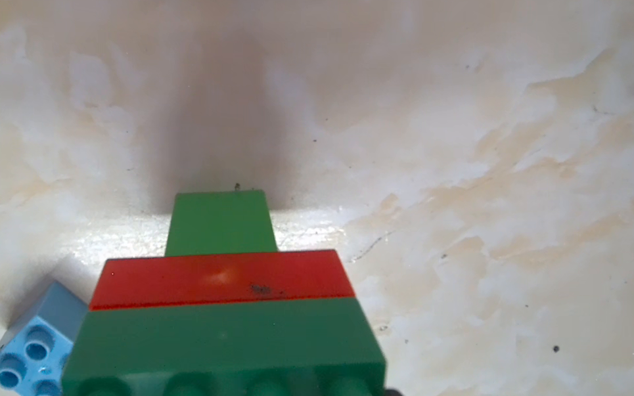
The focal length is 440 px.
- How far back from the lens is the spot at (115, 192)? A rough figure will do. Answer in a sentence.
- The camera sees the spot at (115, 192) at a depth of 0.15 metres.
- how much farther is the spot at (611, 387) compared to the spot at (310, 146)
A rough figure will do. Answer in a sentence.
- With the spot at (310, 146) set to zero depth, the spot at (611, 387) sits at 0.07 metres.
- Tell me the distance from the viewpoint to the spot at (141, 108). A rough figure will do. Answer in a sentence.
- The distance between the lens and the spot at (141, 108) is 0.14 metres.
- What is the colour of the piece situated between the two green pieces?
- It is red.
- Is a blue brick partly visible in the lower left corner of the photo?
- Yes, a blue brick is partly visible there.
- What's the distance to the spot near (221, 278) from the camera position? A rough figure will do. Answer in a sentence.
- The image puts the spot near (221, 278) at a depth of 0.10 metres.
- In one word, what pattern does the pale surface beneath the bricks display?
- Marbled
